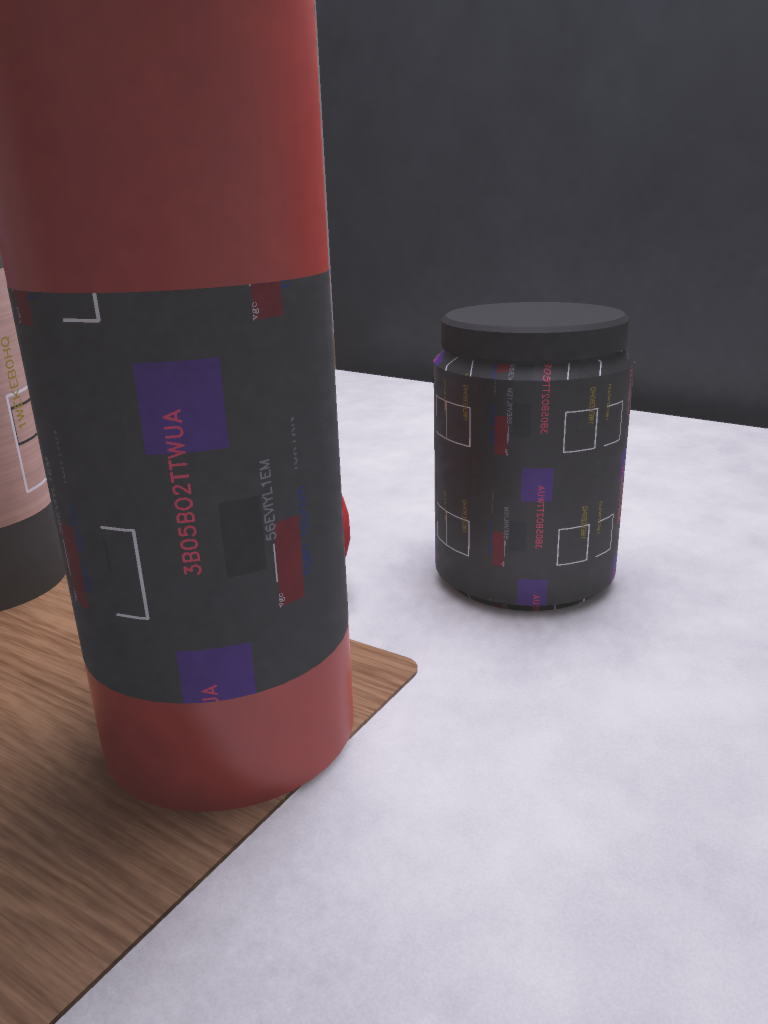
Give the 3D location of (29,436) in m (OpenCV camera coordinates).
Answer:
(-0.165, -0.035, 0.364)

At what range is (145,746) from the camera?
23.6cm

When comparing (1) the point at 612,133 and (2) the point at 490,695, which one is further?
(1) the point at 612,133

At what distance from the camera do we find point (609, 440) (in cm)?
32.7

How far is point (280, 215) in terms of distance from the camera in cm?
19.3

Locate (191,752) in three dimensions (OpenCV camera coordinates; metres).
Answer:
(-0.057, 0.071, 0.233)

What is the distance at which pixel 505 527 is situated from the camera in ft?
1.098

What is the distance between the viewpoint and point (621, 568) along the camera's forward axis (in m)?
0.390

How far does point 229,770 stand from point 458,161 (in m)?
0.655

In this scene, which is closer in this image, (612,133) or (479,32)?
(612,133)

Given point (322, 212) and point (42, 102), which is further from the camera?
point (322, 212)

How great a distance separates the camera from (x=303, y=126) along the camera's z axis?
0.640 feet

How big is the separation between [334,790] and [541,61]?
64.0cm

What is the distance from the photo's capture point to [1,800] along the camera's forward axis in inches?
9.78

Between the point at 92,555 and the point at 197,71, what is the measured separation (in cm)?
12.3

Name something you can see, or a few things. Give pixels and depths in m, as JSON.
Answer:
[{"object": "jar", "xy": [530, 451], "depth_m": 0.319}]

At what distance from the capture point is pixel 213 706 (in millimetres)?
227

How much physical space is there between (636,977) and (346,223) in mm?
782
